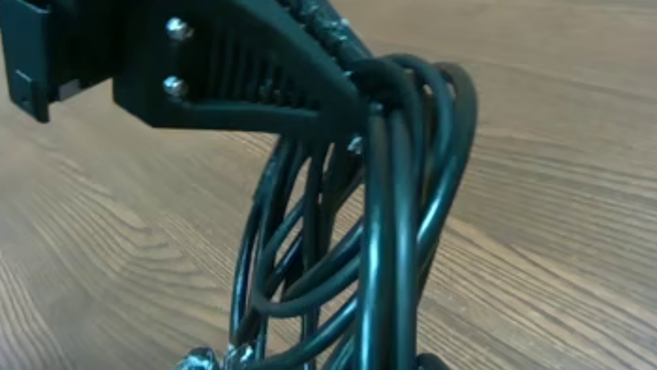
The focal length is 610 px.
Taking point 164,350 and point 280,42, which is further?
point 164,350

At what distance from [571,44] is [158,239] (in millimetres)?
468

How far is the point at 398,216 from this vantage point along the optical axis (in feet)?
0.318

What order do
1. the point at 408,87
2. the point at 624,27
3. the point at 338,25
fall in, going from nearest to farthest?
the point at 408,87 → the point at 338,25 → the point at 624,27

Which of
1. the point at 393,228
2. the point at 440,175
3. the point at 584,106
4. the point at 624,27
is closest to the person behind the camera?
the point at 393,228

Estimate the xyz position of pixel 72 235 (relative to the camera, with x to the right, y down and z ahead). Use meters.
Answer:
(-0.260, 0.051, 0.621)

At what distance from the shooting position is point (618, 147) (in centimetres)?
50.1

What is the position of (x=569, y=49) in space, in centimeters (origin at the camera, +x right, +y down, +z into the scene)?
(25.4, -14.3, 63.4)

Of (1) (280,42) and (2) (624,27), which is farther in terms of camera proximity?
(2) (624,27)

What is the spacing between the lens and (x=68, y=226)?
0.634 metres

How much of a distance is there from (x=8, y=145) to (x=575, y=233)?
739 millimetres

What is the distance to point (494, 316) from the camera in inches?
16.14

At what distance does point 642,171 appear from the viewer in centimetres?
47.2

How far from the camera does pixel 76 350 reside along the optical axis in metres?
0.494

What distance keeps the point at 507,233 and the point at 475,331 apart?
0.091 m

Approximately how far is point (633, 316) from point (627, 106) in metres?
0.231

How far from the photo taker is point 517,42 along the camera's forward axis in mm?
673

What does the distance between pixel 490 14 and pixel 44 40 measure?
2.174 feet

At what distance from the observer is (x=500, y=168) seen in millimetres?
520

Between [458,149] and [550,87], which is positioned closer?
[458,149]

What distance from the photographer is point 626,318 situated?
0.383 m

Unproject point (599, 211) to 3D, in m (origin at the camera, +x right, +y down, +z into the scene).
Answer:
(0.202, 0.019, 0.454)

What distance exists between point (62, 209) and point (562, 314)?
0.519m
